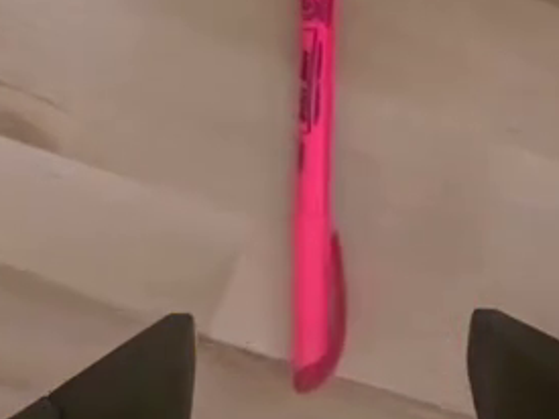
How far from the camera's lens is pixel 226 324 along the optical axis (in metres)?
0.215

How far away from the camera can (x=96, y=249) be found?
204 mm

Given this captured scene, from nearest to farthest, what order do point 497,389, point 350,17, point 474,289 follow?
point 497,389, point 350,17, point 474,289

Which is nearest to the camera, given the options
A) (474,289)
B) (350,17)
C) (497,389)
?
(497,389)

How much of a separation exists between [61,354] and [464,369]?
136 millimetres

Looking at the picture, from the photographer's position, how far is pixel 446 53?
178 millimetres

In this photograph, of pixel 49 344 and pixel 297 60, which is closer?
pixel 297 60

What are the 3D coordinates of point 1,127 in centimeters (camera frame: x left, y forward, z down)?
(8.0, 18.8, -2.4)

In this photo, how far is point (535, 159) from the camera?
19.0 centimetres

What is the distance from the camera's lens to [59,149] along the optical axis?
0.625 feet

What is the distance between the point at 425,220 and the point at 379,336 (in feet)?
0.143

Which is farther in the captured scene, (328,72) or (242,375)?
(242,375)

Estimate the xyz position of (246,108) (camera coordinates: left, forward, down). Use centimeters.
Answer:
(0.9, 18.5, -2.8)

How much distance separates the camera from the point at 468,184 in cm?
19.3

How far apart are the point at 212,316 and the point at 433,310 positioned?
7.2cm

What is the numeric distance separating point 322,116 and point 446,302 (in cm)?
7.5

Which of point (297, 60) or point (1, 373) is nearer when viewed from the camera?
point (297, 60)

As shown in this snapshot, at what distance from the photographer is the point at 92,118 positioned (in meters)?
0.187

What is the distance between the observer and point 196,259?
20.5 centimetres

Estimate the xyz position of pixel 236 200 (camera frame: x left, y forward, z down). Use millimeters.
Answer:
(13, 196, -3)

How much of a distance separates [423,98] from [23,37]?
110mm

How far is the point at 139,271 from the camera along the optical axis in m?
0.207

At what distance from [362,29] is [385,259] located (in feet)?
0.229
